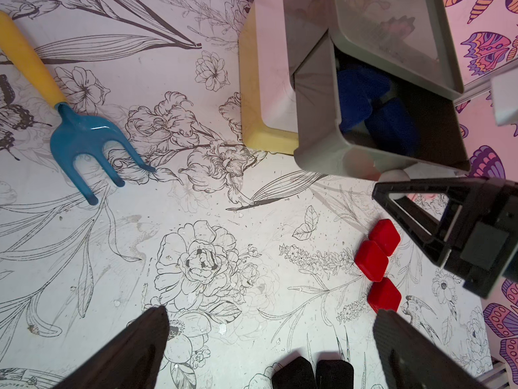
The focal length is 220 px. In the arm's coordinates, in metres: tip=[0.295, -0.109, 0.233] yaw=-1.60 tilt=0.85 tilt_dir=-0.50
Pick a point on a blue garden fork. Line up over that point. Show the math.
Blue garden fork: at (83, 133)
Going straight down, the gripper lands at: (190, 280)
Gap right in the picture ≈ -0.135 m
Gap up in the picture ≈ 0.156 m
Picture right, in the arm's axes = (cos(yaw), sin(yaw)) = (cos(-1.60), sin(-1.60)) = (-0.029, -1.000)
Picture up, in the arm's axes = (-sin(yaw), cos(yaw)) = (1.000, -0.029)
Move = gap right * picture right + gap up * picture up = -0.135 * (-0.029, -1.000) + 0.156 * (1.000, -0.029) = (0.160, 0.130) m
Target = tip + move = (0.295, -0.109) + (0.160, 0.130) = (0.455, 0.021) m
Length of the move = sqrt(0.160^2 + 0.130^2) = 0.206 m
Lined up already (within 0.02 m)? 0.206 >= 0.02, so no
